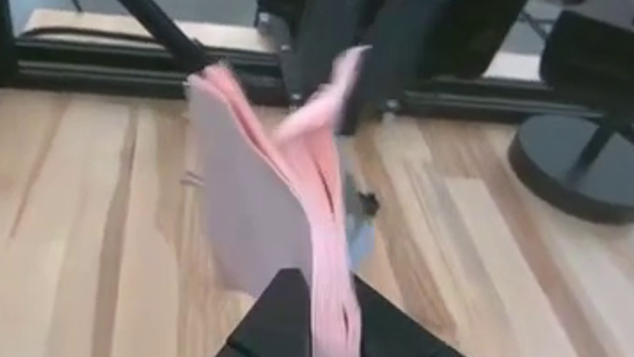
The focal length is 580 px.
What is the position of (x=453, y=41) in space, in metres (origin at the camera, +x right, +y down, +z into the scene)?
(0.038, -0.039, 0.168)

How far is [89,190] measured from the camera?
19.08 inches

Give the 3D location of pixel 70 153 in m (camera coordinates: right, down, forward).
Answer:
(-0.229, -0.023, 0.515)

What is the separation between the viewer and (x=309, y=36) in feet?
0.398

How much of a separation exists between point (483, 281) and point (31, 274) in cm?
36.8

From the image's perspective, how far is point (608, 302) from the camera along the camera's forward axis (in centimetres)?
51.7

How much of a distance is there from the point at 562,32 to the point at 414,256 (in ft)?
1.124

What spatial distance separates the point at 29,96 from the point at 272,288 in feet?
1.846

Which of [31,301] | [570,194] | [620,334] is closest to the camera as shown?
[31,301]

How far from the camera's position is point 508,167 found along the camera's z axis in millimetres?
644

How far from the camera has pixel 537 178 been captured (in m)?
0.613

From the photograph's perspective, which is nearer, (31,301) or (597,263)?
(31,301)

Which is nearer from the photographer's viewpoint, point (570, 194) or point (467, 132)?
point (570, 194)

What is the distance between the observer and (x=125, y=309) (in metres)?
0.403

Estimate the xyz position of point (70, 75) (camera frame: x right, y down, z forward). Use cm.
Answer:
(-25.8, -10.7, 58.0)

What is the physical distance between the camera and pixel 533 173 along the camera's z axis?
0.616m

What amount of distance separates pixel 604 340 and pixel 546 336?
0.053 meters

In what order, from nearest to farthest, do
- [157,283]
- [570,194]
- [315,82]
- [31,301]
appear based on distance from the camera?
[315,82] → [31,301] → [157,283] → [570,194]

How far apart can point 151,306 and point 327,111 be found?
13.45 inches

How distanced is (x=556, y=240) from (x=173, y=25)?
1.391ft

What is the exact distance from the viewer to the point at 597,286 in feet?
1.739

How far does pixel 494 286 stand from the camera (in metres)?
0.502

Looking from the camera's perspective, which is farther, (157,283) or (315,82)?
(157,283)
